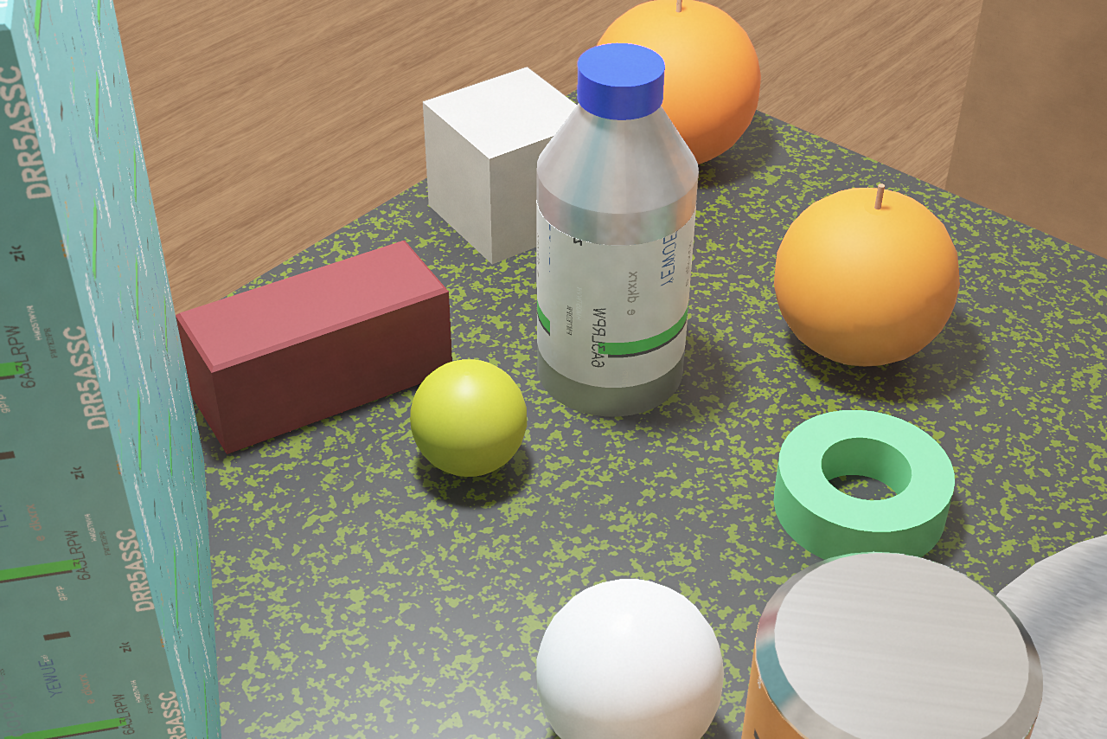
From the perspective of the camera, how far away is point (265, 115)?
97.85 inches

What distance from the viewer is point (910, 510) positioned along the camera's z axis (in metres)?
0.532

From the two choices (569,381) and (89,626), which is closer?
(89,626)

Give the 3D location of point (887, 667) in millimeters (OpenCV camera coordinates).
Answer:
(76, 68, 351)

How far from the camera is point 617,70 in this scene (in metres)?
0.525

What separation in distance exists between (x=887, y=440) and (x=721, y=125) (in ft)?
0.639

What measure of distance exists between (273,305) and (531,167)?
0.445ft

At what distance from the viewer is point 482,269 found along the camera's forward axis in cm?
66.7

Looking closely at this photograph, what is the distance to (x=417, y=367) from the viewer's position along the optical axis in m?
0.602

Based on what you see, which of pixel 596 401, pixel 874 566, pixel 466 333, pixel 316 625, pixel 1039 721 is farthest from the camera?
pixel 466 333

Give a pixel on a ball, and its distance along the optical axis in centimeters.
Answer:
(468, 418), 54.2 centimeters

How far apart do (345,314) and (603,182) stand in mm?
112

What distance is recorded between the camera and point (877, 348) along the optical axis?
0.588 metres

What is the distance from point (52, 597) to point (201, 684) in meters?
0.109

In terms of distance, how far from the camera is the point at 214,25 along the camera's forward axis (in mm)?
2713

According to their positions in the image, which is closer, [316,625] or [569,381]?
[316,625]

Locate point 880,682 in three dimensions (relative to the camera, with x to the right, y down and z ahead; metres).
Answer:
(0.074, 0.071, 0.348)

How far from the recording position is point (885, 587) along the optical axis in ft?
1.212
